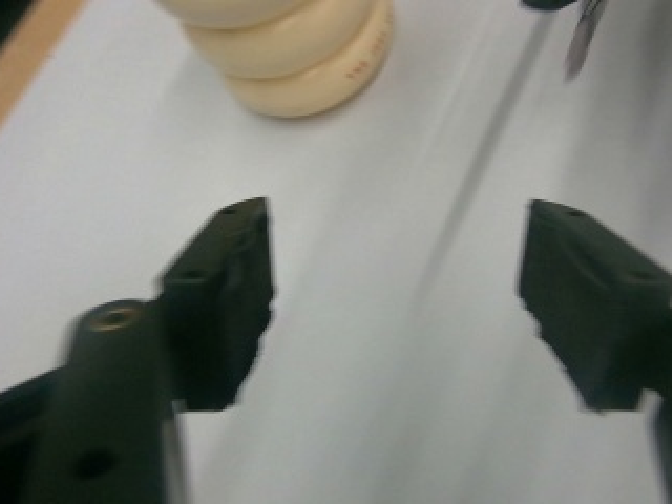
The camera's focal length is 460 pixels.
- Estimate how far from the lens the spot at [538, 89] is. [centimetres]
- 22.0 cm
- How long would a straight line from the spot at [538, 89] to the spot at [622, 95] be? [centimetres]
- 3.8 cm
- How far does the spot at [68, 181] sit from the spot at [248, 190]? [centimetres]
- 13.4 cm
